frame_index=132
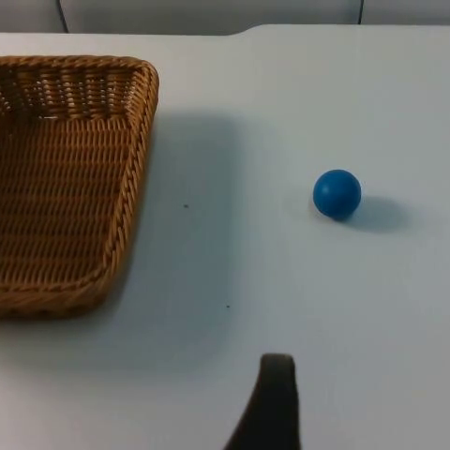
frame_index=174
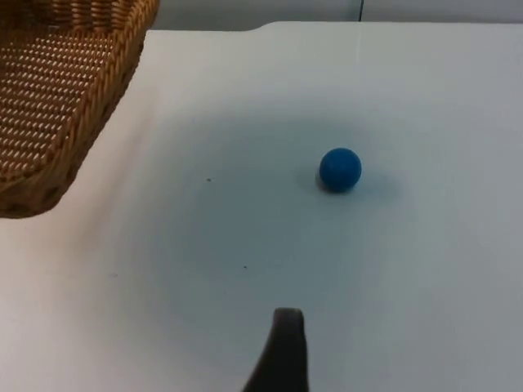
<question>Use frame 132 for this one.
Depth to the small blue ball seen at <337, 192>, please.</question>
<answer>19.5 inches</answer>
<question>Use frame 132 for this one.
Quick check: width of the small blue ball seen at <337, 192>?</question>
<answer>1.7 inches</answer>
